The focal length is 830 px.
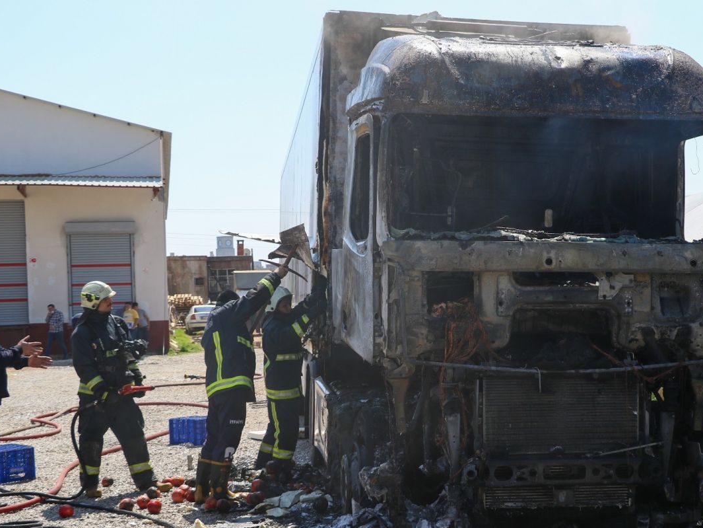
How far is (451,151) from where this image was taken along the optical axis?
536cm

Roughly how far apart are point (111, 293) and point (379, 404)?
3355 mm

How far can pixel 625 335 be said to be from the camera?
4.63 m

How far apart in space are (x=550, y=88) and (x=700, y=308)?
1.54m

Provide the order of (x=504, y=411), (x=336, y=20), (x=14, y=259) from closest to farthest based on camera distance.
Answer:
(x=504, y=411) → (x=336, y=20) → (x=14, y=259)

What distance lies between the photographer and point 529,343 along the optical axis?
193 inches

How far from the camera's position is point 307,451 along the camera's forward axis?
927cm

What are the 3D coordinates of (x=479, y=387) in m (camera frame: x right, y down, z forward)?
(0.72, 0.69, 4.65)

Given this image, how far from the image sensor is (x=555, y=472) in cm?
455

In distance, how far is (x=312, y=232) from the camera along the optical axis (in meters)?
7.20

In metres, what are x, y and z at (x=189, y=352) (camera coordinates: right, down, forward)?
(-4.89, 2.67, 25.12)

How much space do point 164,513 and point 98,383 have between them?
1346 millimetres

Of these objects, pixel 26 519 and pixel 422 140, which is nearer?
pixel 422 140

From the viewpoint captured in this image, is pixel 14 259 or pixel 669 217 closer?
pixel 669 217

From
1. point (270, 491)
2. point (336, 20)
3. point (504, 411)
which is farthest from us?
point (270, 491)

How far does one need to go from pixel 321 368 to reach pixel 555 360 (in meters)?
3.18

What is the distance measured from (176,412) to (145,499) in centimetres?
583

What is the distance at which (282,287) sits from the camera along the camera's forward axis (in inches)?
329

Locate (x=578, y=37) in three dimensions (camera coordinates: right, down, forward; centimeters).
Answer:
(176, -176, 640)

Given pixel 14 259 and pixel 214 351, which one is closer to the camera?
pixel 214 351

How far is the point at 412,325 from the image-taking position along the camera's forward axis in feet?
15.0

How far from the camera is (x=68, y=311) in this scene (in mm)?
22975

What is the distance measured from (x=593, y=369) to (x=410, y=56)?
2074 mm
